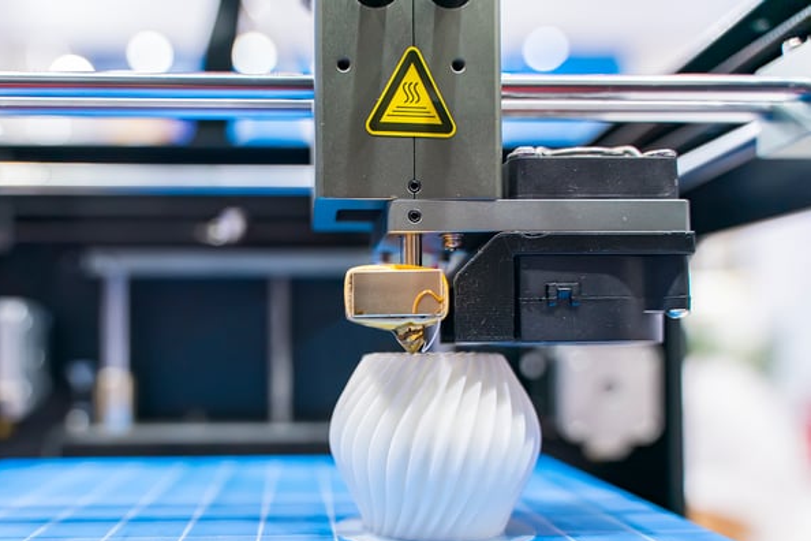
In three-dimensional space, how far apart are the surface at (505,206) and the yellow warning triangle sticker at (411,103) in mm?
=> approximately 34 mm
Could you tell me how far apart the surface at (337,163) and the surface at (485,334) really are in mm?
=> approximately 54 mm
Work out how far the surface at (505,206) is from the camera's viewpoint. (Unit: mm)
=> approximately 241 mm
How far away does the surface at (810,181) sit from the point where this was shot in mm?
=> approximately 282 mm
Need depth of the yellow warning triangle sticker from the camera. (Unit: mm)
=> approximately 236 mm
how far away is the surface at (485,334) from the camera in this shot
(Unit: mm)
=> approximately 239 mm
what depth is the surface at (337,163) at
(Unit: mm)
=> approximately 236 mm
